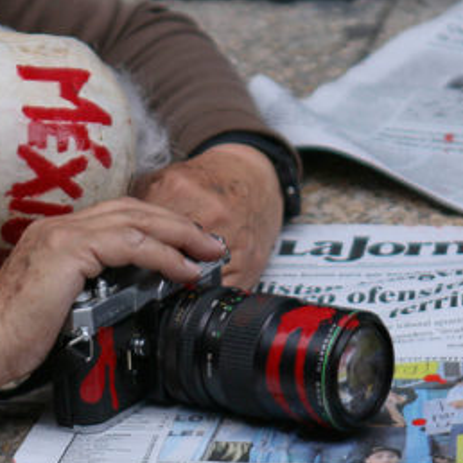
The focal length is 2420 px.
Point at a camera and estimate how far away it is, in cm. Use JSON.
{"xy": [218, 354], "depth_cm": 119.2}
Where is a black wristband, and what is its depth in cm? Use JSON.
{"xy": [275, 160], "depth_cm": 141.0}
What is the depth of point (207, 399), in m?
1.216
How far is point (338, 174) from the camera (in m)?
1.531
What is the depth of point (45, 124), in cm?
120.6
